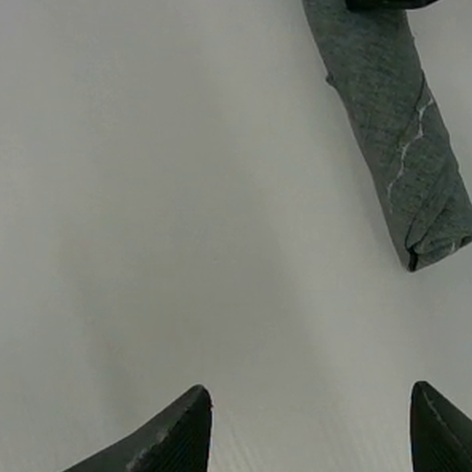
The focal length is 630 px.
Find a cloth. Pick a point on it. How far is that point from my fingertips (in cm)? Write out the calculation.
Where the fingertips would meet: at (304, 397), depth ≈ 14.9 cm
Cloth: at (369, 48), depth ≈ 33.9 cm
Forward = object depth - fingertip depth = 33.9 - 14.9 = 19.0 cm
Right of the fingertips ≈ 3.3 cm
Down from the fingertips ≈ -16.6 cm
Distance = √(forward² + right² + down²) = √(19.0² + 3.3² + (-16.6)²) = 25.4 cm
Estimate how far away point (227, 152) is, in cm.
32.4
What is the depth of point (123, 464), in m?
0.097
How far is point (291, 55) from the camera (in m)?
0.351
